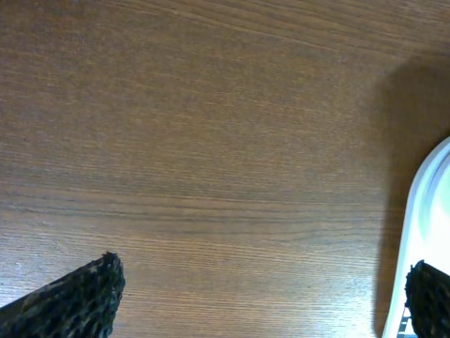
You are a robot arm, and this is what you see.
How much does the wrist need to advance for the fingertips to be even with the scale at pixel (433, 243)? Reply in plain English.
Counting only the direction the gripper points, the scale at pixel (433, 243) is ahead of the jaw tips by 13.0 centimetres.
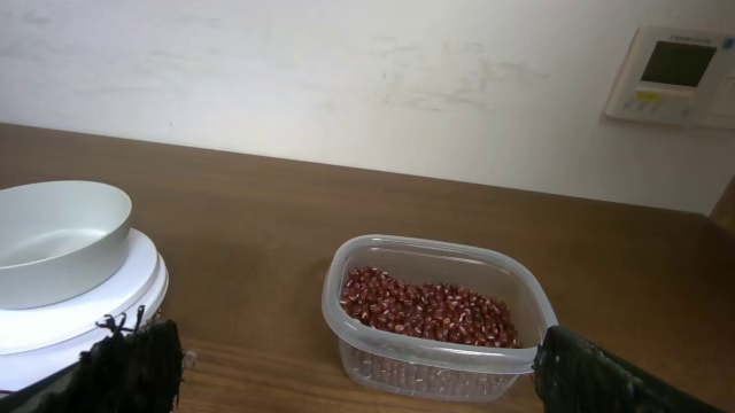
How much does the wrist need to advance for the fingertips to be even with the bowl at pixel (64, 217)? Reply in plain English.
Counting only the direction the gripper points, the bowl at pixel (64, 217) is ahead of the jaw tips by 21.4 centimetres.
